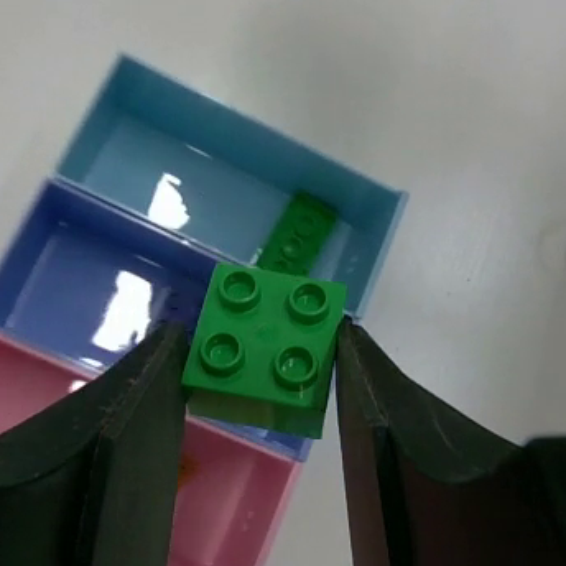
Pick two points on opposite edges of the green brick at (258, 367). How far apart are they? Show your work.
Physical size ≈ 3.3 cm
Opposite edges: (249, 423), (275, 274)
Size in the image = √((275 - 249)² + (423 - 274)²) = 151 px
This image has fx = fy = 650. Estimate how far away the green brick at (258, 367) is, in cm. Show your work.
Distance = focal length × physical size / size in the image = 650 × 3.3 / 151 = 14.2 cm
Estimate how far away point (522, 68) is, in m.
0.464
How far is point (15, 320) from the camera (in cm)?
34.7
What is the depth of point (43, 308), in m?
0.352
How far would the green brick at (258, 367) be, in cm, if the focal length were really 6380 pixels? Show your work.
Distance = focal length × physical size / size in the image = 6380 × 3.3 / 151 = 139.4 cm
